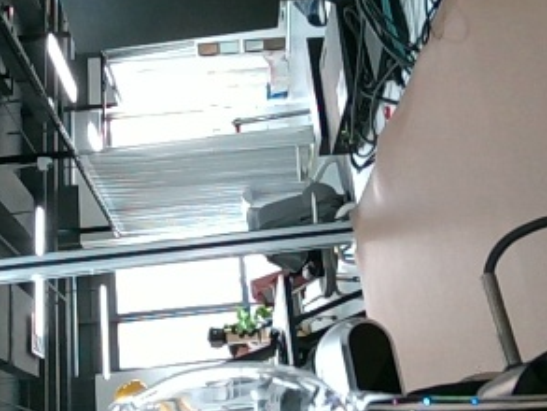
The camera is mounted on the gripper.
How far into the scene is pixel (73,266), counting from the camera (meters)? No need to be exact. 1.37 m.
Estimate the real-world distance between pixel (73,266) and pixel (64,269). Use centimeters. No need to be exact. 2 cm.
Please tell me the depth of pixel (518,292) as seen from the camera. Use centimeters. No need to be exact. 63 cm.
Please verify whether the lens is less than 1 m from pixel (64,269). No.
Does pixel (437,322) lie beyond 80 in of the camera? No.
